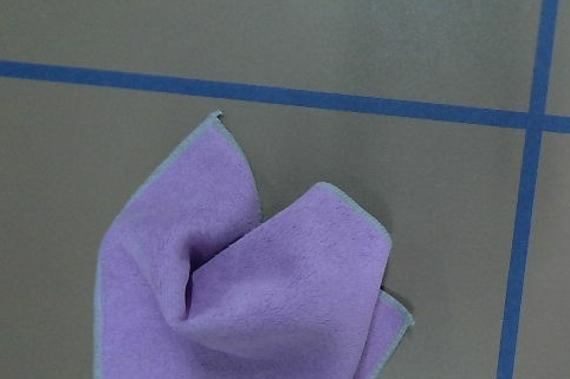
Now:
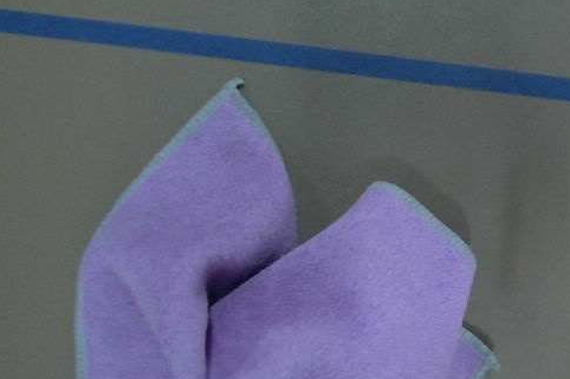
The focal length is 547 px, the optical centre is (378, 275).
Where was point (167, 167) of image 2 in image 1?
[166, 174]
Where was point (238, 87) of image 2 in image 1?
[218, 117]
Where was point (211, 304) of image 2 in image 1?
[193, 269]
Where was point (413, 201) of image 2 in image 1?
[343, 194]
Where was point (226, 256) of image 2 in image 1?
[203, 231]
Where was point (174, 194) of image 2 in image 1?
[170, 193]
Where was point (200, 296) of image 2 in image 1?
[184, 260]
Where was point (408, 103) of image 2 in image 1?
[344, 126]
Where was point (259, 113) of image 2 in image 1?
[234, 135]
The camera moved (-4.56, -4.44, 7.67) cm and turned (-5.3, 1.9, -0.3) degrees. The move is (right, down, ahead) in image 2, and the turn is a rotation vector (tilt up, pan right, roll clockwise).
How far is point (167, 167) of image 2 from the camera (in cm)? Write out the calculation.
In image 1: (166, 174)
Lens distortion: small
With the camera's turn undone = (166, 174) rotated by (5.3, -1.9, 0.3) degrees = (141, 118)
Disparity in y = 118 − 167 = -49 px
Pixels from centre = 118 − 275 = -157 px
Depth = (focal length × move down − pixels from centre × move ahead) / disparity = (547 × (-4.44) − (-157) × 7.67) / (-49) = (-2428.68 − (-1204.19)) / (-49) = -1224.49 / (-49) = 25.0 cm
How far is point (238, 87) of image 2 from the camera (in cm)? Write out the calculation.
In image 1: (218, 117)
Lens distortion: small
With the camera's turn undone = (218, 117) rotated by (5.3, -1.9, 0.3) degrees = (194, 58)
Disparity in x = 194 − 238 = -44 px
Pixels from centre = 194 − 378 = -184 px
Depth = (focal length × move right − pixels from centre × move ahead) / disparity = (547 × (-4.56) − (-184) × 7.67) / (-44) = (-2494.32 − (-1411.28)) / (-44) = -1083.04 / (-44) = 24.6 cm
